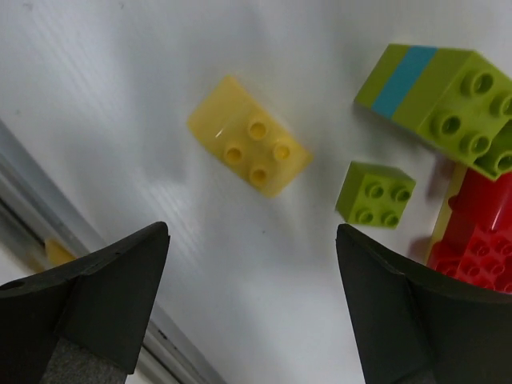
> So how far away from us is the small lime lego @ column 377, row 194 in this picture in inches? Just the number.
6.7
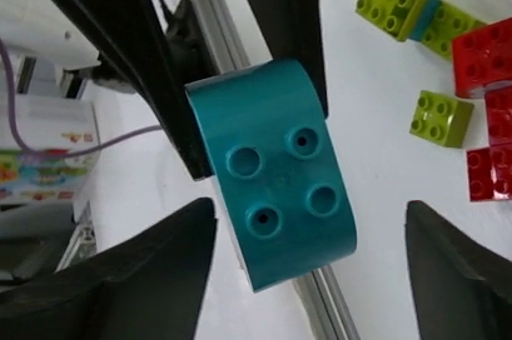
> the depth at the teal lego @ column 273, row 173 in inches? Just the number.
5.0
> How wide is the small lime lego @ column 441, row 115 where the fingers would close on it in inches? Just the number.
1.4
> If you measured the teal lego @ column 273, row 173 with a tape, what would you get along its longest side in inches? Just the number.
2.3
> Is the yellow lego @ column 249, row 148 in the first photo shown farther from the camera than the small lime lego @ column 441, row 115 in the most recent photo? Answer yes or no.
no
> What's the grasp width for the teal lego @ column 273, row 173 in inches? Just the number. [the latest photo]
1.2
